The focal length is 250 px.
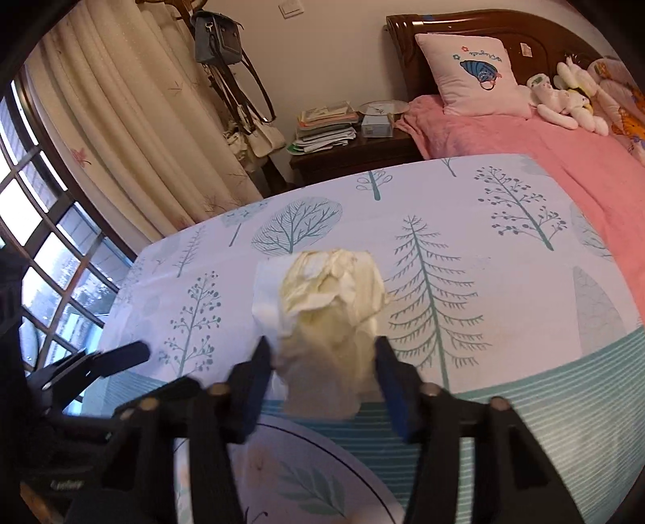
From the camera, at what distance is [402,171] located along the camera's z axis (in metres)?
0.244

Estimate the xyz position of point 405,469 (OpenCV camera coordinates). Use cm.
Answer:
(4.2, 9.8, 9.2)

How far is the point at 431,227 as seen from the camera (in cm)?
18.3

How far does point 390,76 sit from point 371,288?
1.123 m

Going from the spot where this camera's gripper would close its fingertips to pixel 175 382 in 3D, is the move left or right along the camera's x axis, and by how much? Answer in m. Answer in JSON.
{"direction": "left", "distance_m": 0.075}

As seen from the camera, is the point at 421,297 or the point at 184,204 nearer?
the point at 421,297

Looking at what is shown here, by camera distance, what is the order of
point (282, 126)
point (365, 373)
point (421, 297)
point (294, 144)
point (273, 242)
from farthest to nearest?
1. point (282, 126)
2. point (294, 144)
3. point (273, 242)
4. point (421, 297)
5. point (365, 373)

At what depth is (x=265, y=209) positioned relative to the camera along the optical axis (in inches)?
11.20

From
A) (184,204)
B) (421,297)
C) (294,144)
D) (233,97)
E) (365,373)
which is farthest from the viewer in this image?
(294,144)

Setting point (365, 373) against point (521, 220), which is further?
point (521, 220)

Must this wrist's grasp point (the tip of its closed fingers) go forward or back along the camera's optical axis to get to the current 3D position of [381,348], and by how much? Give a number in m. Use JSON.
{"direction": "back", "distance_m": 0.027}

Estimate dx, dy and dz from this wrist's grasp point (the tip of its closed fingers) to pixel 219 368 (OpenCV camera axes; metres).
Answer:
(-0.081, 0.034, 0.039)

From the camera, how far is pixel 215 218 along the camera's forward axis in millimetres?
322

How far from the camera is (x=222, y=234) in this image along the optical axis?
0.286 meters

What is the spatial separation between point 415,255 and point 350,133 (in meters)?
0.747

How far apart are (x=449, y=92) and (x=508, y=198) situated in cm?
70.4

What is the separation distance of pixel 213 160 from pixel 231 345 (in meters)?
0.612

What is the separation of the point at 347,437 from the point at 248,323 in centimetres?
11.5

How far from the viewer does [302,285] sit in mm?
98

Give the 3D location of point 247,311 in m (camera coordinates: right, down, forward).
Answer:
(-0.062, 0.028, 0.194)

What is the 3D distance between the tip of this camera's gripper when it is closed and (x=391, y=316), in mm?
48

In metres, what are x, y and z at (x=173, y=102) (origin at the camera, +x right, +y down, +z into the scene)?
(-0.390, -0.453, 0.430)

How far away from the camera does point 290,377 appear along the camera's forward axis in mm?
100

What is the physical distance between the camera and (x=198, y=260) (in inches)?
10.67

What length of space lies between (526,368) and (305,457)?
0.446 ft

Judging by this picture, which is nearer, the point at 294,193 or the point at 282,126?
the point at 294,193

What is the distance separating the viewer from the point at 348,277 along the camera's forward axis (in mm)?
98
